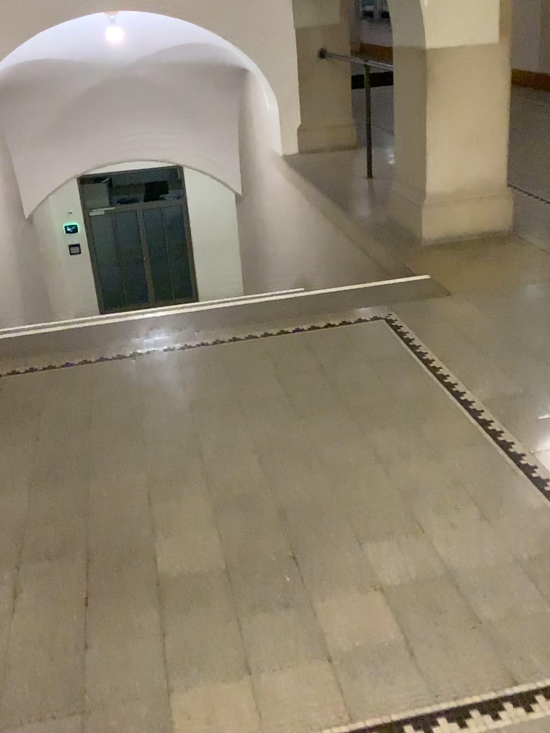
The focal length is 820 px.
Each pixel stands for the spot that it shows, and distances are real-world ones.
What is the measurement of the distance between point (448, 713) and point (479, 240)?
3514mm

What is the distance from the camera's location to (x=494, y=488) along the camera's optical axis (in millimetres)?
2650

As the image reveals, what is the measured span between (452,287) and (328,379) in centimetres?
118

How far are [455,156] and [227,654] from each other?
3656mm

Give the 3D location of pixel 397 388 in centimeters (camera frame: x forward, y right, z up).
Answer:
(334, 50, -9)

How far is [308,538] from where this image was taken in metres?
2.50

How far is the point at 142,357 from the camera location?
3816 millimetres

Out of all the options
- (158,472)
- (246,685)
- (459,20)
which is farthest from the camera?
(459,20)

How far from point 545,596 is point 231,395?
61.9 inches

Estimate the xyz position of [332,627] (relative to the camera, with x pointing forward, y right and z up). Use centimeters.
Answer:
(216, 15, -67)

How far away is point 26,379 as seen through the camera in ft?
12.1

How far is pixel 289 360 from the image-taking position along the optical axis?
3660 mm

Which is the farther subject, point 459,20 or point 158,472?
point 459,20

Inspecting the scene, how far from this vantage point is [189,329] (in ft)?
13.1

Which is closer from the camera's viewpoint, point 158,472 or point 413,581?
point 413,581

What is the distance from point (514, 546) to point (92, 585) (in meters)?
1.21

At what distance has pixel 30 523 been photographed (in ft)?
8.78

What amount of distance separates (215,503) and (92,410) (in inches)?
35.8

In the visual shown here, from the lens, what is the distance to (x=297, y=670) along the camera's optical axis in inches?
80.4

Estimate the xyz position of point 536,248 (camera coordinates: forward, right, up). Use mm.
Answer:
(4747, 1528, 688)

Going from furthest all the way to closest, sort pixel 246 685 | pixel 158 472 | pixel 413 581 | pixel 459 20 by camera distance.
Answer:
pixel 459 20, pixel 158 472, pixel 413 581, pixel 246 685

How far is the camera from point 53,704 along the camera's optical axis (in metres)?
2.00
